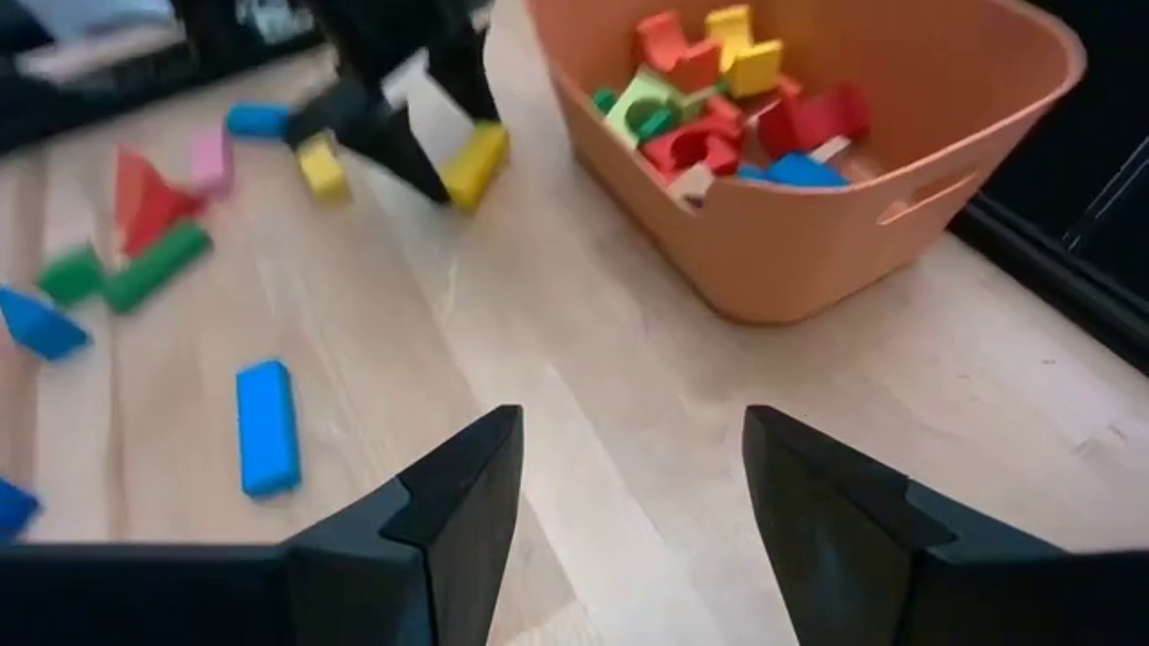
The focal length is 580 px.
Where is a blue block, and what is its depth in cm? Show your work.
Position in the image: (270, 442)
Edges: (240, 430), (295, 427)
Size in the image = √((295 − 240)² + (430 − 427)²) = 55 px
True size ≈ 2.8 cm
Depth = focal length × true size ÷ size in the image = 580 × 2.8 ÷ 55 = 29.5 cm
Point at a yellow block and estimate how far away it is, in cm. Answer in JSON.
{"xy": [469, 173], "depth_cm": 39.6}
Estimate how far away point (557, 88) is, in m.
0.376
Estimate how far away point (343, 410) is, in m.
0.325
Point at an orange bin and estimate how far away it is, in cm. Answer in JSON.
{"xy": [963, 65], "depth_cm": 30.7}
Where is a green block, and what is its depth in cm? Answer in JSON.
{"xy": [185, 241], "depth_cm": 39.8}
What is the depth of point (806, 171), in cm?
34.9
